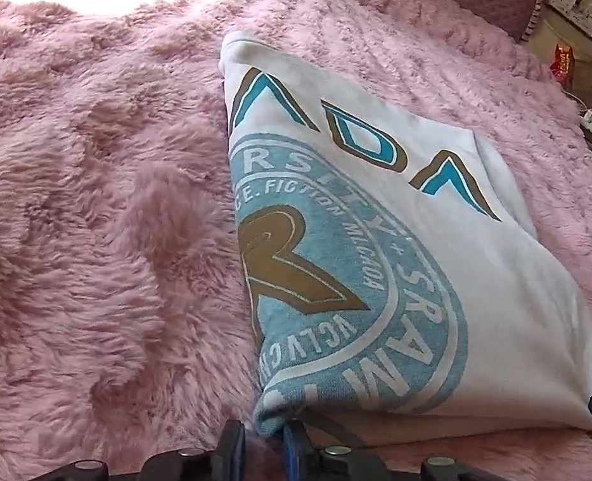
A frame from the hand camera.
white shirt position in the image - 399,250
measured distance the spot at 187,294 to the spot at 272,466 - 8.4 cm
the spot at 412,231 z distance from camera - 25.3 cm
